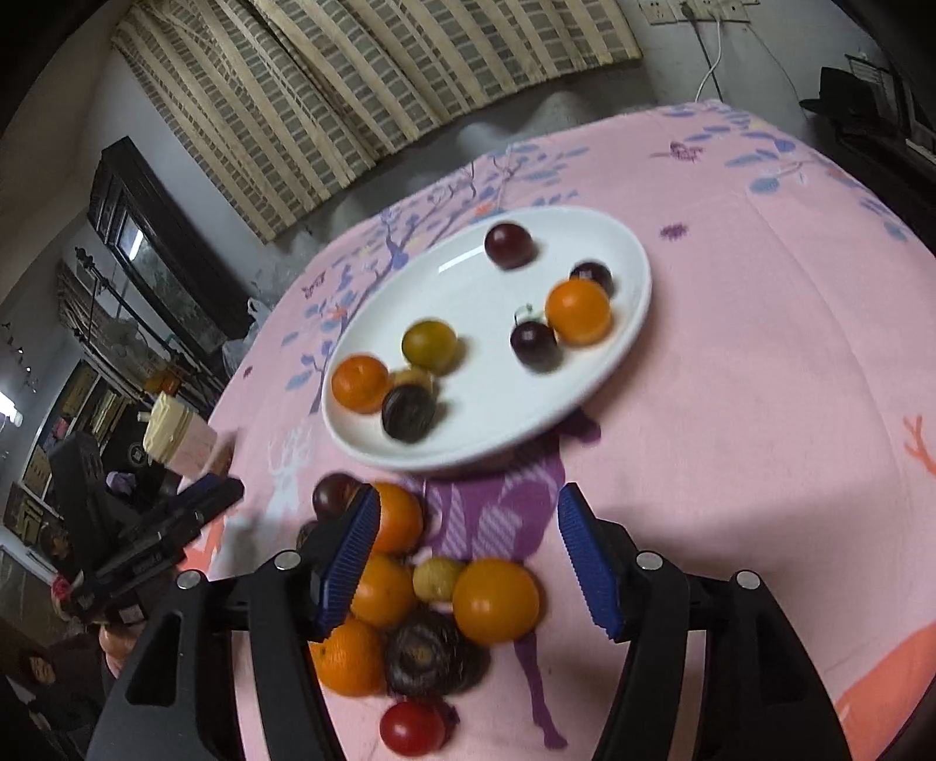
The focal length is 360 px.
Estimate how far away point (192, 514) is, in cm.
15.5
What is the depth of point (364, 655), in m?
0.129
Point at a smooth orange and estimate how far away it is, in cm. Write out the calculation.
Pixel: (577, 305)
Edges: (567, 279), (589, 344)
Apparent size = sqrt((589 - 567)^2 + (344 - 279)^2) = 69 px
Actual size: about 3.8 cm
Distance = focal length * actual size / apparent size = 360 * 3.8 / 69 = 19.8 cm
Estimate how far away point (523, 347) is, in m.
0.195
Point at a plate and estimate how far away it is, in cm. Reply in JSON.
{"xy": [492, 403], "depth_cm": 21.6}
